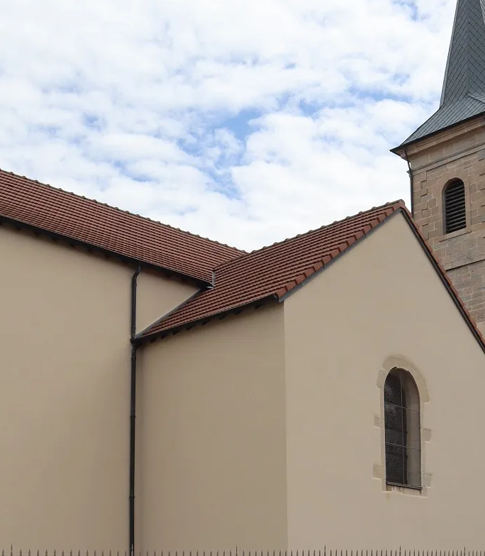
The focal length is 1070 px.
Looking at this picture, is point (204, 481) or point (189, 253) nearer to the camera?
point (204, 481)

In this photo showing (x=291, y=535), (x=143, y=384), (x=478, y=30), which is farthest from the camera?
(x=478, y=30)

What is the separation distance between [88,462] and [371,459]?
459 centimetres

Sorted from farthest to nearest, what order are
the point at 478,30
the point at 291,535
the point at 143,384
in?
the point at 478,30 → the point at 143,384 → the point at 291,535

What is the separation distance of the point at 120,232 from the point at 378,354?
589 centimetres

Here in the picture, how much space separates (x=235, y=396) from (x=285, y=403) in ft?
3.64

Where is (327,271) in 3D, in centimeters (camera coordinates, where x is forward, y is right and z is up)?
(1700, 133, 9)

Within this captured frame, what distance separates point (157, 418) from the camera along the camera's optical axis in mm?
17896

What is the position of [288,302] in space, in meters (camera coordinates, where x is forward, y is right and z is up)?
(16.18, 0.69, -0.37)

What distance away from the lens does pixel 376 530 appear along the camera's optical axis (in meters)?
16.7

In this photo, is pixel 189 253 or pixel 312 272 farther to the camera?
pixel 189 253

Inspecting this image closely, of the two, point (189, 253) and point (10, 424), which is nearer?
point (10, 424)

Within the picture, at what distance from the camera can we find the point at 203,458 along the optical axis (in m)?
16.9

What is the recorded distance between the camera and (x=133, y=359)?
61.1ft

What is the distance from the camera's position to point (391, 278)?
18219mm

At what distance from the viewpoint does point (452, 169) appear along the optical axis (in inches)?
1249

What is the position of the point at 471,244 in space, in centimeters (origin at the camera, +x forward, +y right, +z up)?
(3032, 639, 92)

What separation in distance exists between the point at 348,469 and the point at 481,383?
14.6 ft

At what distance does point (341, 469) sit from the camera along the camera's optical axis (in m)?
16.3

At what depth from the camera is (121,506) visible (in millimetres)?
17677

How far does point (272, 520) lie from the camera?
15.5 meters

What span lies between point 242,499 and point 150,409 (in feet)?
9.17

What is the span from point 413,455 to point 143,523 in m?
4.65
